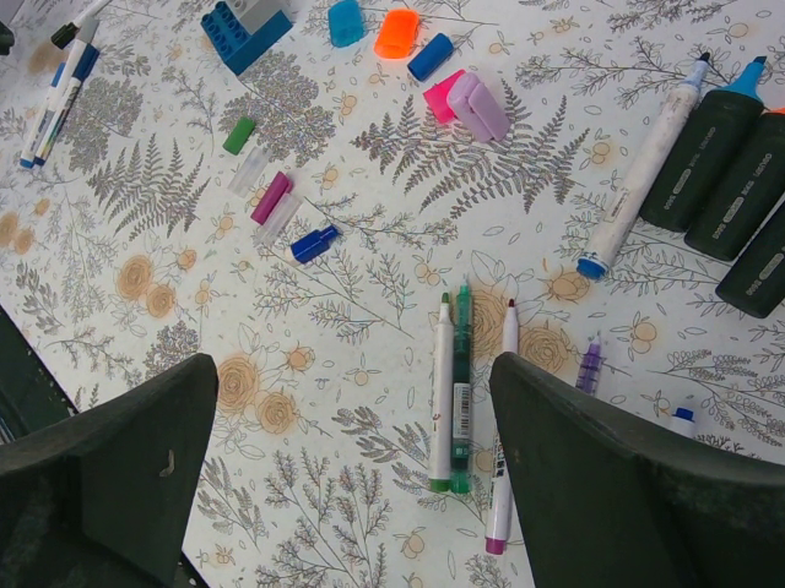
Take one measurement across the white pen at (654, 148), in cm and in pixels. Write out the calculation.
Real span ≈ 14.0 cm
Edges: (586, 277), (704, 54)
Span in pixels = √((704 - 586)² + (277 - 54)²) = 252 px
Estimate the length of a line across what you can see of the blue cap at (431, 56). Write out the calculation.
Real span ≈ 3.4 cm
Edges: (413, 75), (449, 39)
Span in pixels = √((449 - 413)² + (75 - 39)²) = 51 px
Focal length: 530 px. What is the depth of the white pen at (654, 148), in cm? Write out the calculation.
Depth = focal length · real span / span in pixels = 530 · 14.0 / 252 = 29.4 cm
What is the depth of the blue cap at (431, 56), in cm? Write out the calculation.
Depth = focal length · real span / span in pixels = 530 · 3.4 / 51 = 35.3 cm
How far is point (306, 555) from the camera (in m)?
0.316
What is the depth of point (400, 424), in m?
0.313
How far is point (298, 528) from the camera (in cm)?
32.3
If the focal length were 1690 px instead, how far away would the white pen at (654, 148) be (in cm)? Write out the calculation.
Depth = focal length · real span / span in pixels = 1690 · 14.0 / 252 = 93.9 cm
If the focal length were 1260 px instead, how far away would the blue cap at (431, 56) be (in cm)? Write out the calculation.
Depth = focal length · real span / span in pixels = 1260 · 3.4 / 51 = 84.0 cm
